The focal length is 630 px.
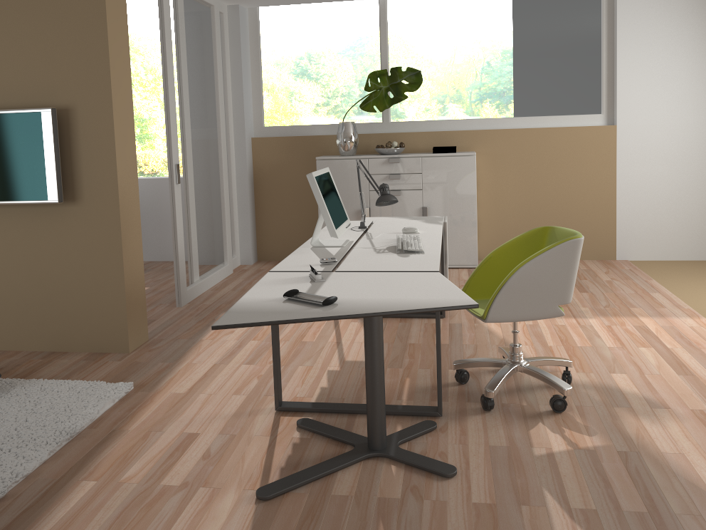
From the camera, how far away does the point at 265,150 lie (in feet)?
21.1

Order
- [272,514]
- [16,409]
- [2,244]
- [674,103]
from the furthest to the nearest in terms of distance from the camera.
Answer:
1. [674,103]
2. [2,244]
3. [16,409]
4. [272,514]

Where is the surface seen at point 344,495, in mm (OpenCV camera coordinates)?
(-30, 844, 2446)

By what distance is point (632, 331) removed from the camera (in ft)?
13.4

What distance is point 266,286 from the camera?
2.70m

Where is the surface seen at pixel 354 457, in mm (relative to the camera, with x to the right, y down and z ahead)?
(4, 774, 2665)

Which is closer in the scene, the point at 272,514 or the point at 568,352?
the point at 272,514

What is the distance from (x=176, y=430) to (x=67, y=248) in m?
1.62

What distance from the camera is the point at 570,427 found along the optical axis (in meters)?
2.89

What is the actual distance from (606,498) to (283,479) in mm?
1185

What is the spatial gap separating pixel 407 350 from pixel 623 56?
3.77 metres

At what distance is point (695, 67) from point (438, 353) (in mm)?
4449

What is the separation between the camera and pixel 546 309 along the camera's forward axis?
3025 millimetres

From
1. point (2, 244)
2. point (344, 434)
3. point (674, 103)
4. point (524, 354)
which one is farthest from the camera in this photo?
point (674, 103)

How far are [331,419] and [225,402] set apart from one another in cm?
59

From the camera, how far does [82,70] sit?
3689mm

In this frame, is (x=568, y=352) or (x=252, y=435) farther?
(x=568, y=352)

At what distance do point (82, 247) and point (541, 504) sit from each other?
300cm

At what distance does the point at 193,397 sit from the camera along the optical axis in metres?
3.35

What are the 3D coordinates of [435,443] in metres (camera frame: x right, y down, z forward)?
(0.35, 0.75, 2.79)

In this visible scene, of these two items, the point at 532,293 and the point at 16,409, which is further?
the point at 16,409

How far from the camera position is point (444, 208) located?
5.89 meters

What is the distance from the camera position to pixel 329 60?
6222mm
